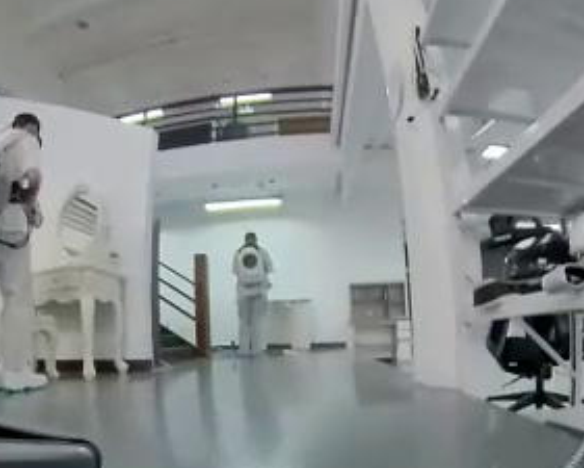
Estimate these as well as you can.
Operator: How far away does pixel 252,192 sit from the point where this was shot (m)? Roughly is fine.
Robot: About 5.5 m.
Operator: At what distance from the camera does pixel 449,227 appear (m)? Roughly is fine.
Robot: 1.2 m, roughly.
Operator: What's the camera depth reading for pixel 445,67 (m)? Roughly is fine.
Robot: Close to 1.5 m.
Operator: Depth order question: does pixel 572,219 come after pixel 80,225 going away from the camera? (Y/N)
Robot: N.
